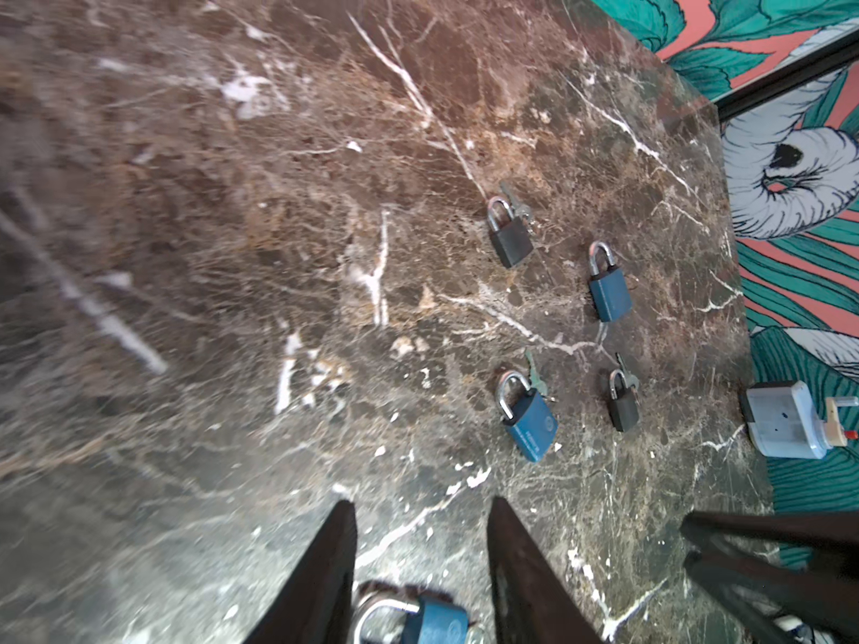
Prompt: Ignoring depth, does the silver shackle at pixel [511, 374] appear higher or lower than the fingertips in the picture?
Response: higher

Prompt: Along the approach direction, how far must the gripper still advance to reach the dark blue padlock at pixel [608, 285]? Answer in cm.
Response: 24.7 cm

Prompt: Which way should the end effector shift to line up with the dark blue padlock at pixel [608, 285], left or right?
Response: right

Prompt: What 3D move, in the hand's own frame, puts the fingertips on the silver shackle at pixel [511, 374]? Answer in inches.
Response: right by 2.8 in, then down by 2.7 in, then forward by 6.1 in

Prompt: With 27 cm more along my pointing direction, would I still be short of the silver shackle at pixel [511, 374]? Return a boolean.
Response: false

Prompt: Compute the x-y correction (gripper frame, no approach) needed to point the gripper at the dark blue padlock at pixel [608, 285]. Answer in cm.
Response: right by 18.2 cm, then down by 4.3 cm

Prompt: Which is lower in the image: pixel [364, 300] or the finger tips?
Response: the finger tips

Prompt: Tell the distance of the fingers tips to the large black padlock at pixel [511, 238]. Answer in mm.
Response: 225 mm

